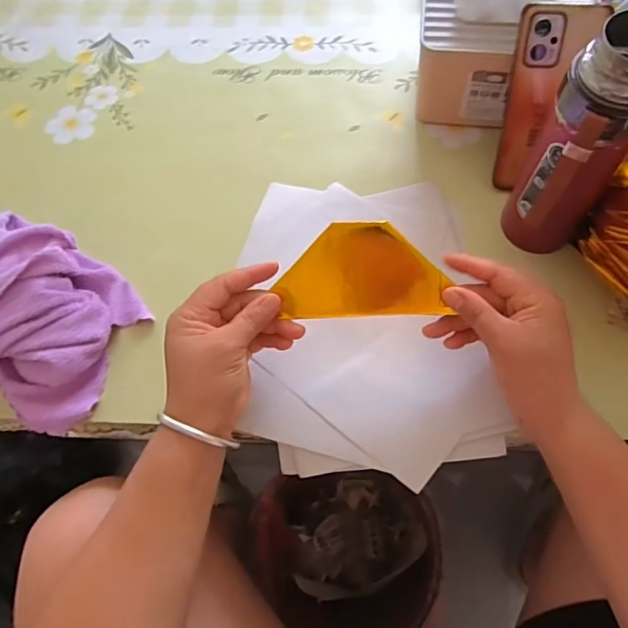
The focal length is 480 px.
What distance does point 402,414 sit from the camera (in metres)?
0.410

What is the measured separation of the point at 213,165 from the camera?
52.2 centimetres

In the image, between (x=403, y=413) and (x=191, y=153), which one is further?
(x=191, y=153)

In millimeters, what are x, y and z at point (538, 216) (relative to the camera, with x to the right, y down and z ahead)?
(183, -79, 368)

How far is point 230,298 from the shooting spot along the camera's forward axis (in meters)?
0.387

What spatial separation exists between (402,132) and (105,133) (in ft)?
1.096

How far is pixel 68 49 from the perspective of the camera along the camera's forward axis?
0.610m

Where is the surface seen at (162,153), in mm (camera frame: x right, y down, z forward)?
(-163, -178, 534)

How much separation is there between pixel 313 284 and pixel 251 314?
2.09 inches

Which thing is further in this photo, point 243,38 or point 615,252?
point 243,38

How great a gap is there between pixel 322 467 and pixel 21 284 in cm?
30.0

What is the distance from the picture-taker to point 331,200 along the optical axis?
0.484 meters

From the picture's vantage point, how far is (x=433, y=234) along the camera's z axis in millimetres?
453

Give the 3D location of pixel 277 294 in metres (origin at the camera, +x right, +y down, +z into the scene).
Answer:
(-0.027, -0.017, 0.384)

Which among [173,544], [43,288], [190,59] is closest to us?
[173,544]

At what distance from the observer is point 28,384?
444 millimetres

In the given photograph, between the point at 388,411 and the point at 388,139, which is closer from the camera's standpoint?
the point at 388,411

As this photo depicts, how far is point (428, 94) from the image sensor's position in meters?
0.469

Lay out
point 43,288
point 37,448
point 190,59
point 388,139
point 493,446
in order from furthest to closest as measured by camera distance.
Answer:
1. point 37,448
2. point 190,59
3. point 388,139
4. point 43,288
5. point 493,446

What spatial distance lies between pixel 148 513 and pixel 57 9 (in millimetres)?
643

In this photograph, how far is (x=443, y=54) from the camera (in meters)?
0.423

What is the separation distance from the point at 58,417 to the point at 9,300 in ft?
0.354

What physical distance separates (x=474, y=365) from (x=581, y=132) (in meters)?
0.203
